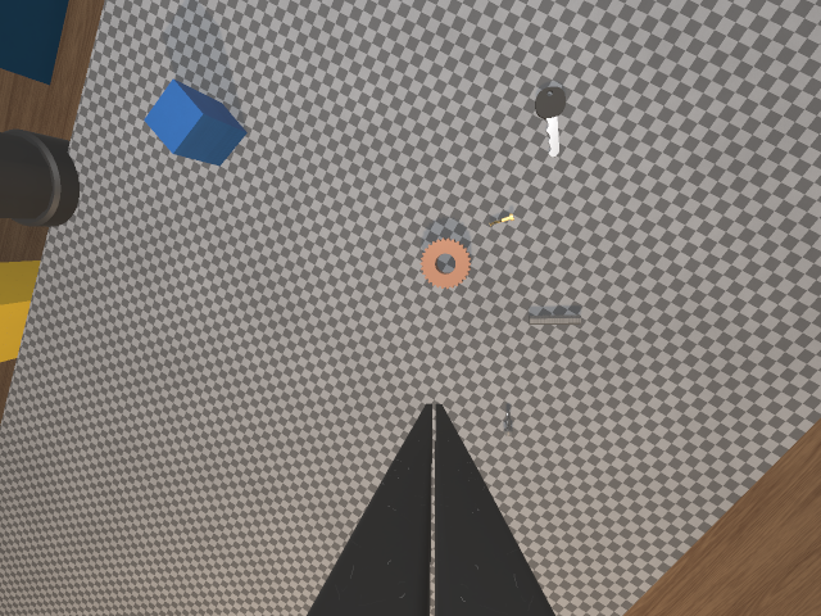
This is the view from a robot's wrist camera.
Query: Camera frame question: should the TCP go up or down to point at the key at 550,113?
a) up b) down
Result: a)
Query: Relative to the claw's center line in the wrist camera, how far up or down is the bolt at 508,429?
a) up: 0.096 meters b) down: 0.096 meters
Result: b)
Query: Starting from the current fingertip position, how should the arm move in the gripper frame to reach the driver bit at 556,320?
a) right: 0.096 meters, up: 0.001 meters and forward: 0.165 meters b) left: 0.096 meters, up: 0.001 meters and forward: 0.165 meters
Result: a)
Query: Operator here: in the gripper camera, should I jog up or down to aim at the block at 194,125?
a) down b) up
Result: b)
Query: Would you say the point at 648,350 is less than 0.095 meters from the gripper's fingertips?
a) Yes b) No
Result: b)
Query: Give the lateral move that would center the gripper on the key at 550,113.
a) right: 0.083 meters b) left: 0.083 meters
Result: a)
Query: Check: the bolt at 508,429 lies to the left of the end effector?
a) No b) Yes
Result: a)
